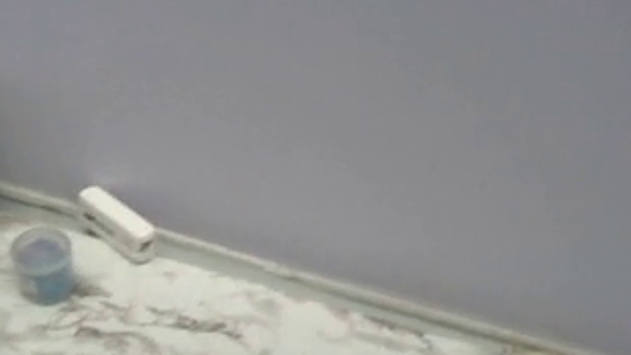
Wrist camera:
### Hey, how wide's the small jar at 43,249? Answer in centimeters.
5.5

